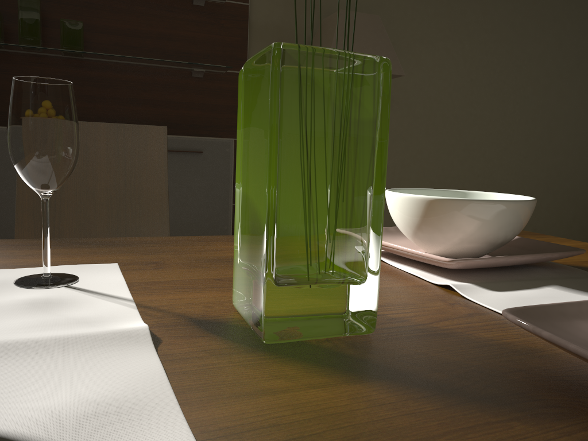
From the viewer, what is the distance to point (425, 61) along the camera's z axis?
3606 millimetres

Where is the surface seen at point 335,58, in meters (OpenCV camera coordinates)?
(0.03, -0.13, 0.42)

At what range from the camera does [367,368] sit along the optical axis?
1.30 feet

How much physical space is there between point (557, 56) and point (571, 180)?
3.30 ft

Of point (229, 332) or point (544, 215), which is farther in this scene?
point (544, 215)

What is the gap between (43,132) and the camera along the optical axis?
21.5 inches

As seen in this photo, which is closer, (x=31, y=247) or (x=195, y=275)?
(x=195, y=275)

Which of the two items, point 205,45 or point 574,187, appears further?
point 574,187

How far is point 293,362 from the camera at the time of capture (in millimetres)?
402

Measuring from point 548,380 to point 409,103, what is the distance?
3.41 m

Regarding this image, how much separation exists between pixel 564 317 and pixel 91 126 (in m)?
1.17

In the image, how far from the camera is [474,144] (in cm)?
385

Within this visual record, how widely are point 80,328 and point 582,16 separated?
4708mm

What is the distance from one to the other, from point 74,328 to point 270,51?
286 millimetres

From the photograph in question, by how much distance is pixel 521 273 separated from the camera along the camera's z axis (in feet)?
2.47

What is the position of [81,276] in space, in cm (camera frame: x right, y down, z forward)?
(-26, 7, 63)

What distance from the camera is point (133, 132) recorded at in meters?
1.32

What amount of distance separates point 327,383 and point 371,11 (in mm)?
3438

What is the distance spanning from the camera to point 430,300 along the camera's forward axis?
0.60 m

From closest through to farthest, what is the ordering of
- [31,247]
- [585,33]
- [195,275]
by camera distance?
[195,275] → [31,247] → [585,33]

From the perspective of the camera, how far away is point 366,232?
0.45 metres

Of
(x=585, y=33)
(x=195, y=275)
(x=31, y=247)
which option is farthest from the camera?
(x=585, y=33)

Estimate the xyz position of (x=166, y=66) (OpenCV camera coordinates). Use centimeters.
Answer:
(-72, -87, 287)
